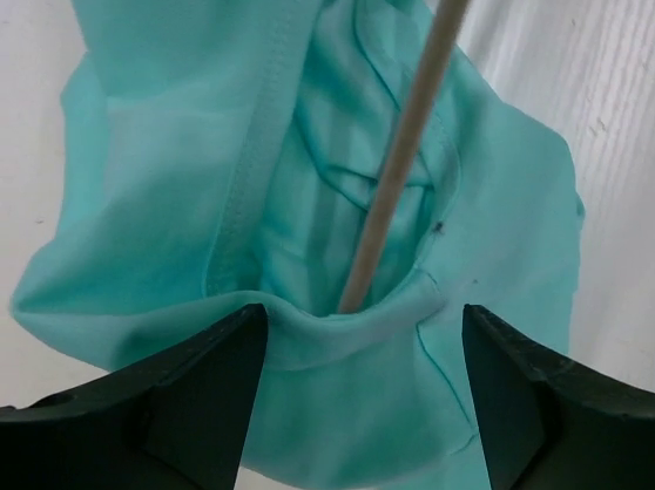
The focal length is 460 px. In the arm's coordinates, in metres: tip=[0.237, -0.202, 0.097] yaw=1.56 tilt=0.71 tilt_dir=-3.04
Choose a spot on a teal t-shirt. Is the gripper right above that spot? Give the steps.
Teal t-shirt: pixel (233, 102)
Going straight down, the gripper lands at: (362, 312)
Error right in the picture ~ -0.049 m
Error up in the picture ~ 0.071 m
Picture right, in the arm's axes = (cos(yaw), sin(yaw)) = (cos(1.56), sin(1.56)) = (0.011, 1.000)
Picture up, in the arm's axes = (-sin(yaw), cos(yaw)) = (-1.000, 0.011)
Move = error right * picture right + error up * picture up = -0.049 * (0.011, 1.000) + 0.071 * (-1.000, 0.011) = (-0.072, -0.048) m
Goal = tip + move = (0.237, -0.202) + (-0.072, -0.048) = (0.165, -0.250) m
Distance to move = sqrt((-0.072)**2 + (-0.048)**2) = 0.087 m
Lined up (within 0.02 m)? 0.087 >= 0.02, so no
